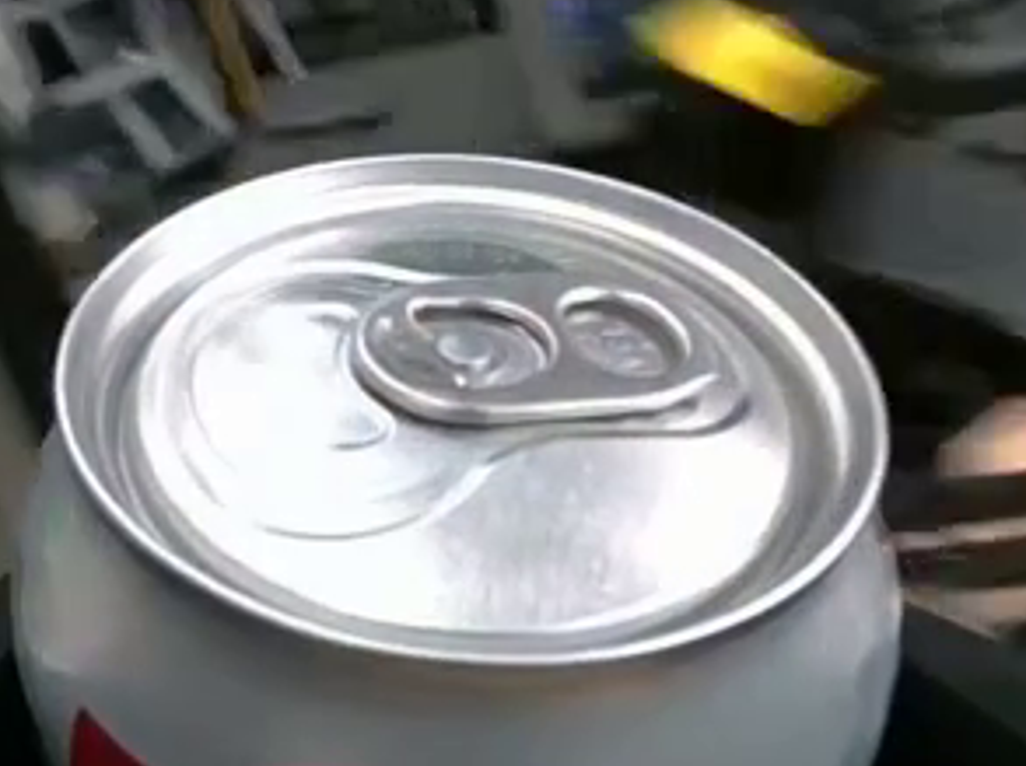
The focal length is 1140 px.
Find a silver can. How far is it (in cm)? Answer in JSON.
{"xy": [456, 585], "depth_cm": 7.1}
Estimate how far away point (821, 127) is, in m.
0.257
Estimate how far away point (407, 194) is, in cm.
9.4
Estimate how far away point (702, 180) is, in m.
0.280
